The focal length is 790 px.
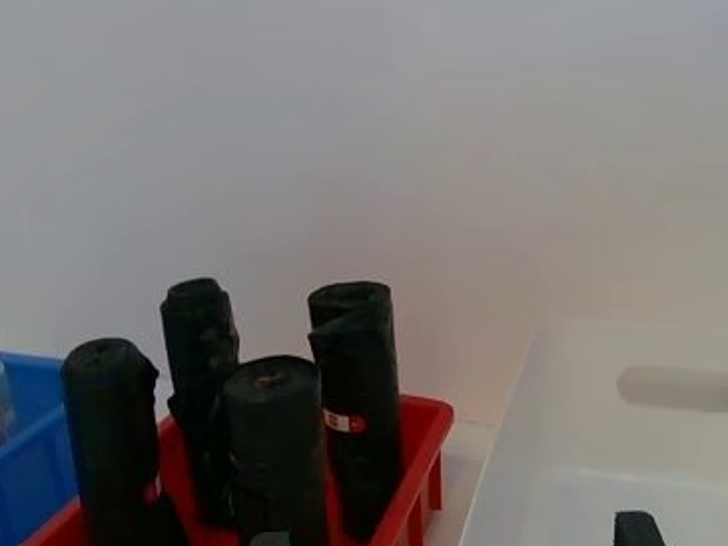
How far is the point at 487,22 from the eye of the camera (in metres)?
0.512

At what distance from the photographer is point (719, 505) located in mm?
490

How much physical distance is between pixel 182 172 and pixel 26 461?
0.247 metres

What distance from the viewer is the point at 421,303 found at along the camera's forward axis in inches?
23.58

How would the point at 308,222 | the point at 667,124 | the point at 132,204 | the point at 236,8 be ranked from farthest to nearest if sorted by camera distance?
1. the point at 132,204
2. the point at 308,222
3. the point at 236,8
4. the point at 667,124

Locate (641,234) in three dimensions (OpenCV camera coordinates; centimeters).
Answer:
(18.9, -2.7, 52.0)

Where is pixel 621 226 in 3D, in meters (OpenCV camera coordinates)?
(0.176, -0.032, 0.523)

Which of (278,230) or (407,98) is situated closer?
(407,98)

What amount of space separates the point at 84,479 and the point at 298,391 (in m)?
0.125

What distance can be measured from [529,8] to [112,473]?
1.204 feet

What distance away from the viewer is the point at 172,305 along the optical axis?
0.462 meters

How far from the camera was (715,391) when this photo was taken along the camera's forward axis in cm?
49.5

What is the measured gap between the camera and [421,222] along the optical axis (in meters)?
0.576

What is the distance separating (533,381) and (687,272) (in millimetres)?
134

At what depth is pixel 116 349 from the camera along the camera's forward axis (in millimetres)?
386

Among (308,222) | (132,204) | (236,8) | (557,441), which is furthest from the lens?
(132,204)

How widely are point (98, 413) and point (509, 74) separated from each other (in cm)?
32.8

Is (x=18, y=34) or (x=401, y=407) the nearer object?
(x=401, y=407)

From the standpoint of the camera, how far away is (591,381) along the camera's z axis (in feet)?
1.706

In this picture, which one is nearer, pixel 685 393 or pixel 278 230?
pixel 685 393

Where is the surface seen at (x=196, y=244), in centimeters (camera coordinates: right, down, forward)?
(-13.4, -2.3, 65.5)

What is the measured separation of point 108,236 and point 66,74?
133 mm

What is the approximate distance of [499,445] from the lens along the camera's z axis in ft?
1.278
